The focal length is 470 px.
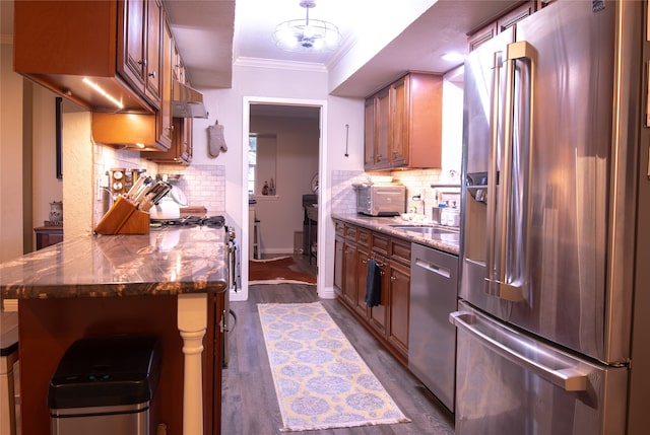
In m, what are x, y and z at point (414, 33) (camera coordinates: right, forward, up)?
(0.58, 3.02, 1.19)

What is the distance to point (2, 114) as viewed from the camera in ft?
11.7

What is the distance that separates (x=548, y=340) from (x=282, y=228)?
23.5ft

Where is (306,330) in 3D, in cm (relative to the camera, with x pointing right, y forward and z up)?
(-16, 393, -95)

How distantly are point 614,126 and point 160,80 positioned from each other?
7.22ft

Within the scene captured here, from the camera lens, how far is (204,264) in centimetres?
160

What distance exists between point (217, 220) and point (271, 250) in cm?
497

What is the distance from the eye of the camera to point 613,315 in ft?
4.42

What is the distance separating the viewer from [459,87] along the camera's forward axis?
12.9 feet

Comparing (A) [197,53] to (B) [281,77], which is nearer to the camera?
(A) [197,53]

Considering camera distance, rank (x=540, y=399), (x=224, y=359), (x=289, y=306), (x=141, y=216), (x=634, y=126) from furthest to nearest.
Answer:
(x=289, y=306), (x=224, y=359), (x=141, y=216), (x=540, y=399), (x=634, y=126)

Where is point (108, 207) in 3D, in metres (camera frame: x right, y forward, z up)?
(-1.24, 2.68, 0.06)

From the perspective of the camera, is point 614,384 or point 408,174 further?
point 408,174

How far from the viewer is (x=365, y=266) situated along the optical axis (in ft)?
12.9

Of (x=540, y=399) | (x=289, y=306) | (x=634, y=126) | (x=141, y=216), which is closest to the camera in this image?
(x=634, y=126)

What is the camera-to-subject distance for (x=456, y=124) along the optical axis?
12.7 ft

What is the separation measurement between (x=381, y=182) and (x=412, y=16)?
7.86ft

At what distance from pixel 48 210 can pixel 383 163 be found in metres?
2.97

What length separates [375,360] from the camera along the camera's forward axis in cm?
326

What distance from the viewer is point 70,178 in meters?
2.39

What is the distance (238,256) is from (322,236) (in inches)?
41.2

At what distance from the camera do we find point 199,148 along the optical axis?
4.80 metres

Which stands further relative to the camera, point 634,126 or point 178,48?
point 178,48
